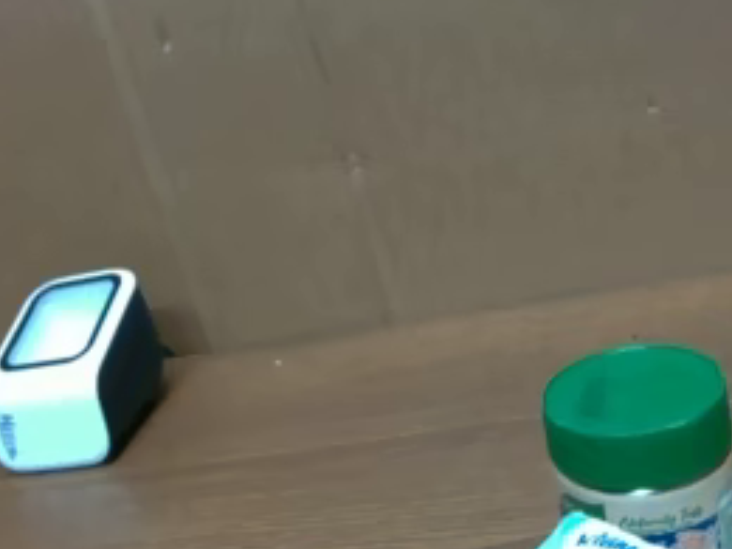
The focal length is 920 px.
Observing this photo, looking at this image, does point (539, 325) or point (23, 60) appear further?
point (23, 60)

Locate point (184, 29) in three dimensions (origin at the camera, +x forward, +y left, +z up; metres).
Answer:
(0.615, 0.119, 0.159)

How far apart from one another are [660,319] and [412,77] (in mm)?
217

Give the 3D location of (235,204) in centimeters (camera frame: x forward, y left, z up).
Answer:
(65.5, 9.2, 4.9)

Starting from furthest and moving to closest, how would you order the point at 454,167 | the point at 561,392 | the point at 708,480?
the point at 454,167
the point at 561,392
the point at 708,480

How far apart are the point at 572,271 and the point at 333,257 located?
16.7 centimetres

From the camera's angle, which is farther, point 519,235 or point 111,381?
point 519,235

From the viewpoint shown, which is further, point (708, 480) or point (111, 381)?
point (111, 381)

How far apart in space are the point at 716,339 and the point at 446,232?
194 millimetres

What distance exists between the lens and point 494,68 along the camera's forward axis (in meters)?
0.582

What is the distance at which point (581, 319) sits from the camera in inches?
23.14

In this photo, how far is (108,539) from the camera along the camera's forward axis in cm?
48.5

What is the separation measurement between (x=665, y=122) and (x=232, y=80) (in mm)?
280

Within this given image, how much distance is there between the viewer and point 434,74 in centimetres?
59.1

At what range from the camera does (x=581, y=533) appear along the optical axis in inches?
11.47

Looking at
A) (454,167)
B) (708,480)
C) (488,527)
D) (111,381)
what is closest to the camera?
(708,480)

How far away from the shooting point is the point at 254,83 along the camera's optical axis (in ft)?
2.027

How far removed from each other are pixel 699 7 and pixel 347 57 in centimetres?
21.3

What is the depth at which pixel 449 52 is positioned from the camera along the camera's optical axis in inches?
23.00

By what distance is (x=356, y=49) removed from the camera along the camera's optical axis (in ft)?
1.954

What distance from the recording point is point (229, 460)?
1.748ft

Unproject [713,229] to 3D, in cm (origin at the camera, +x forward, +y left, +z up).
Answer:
(58.9, -22.3, 2.8)

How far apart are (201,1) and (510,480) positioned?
1.201ft
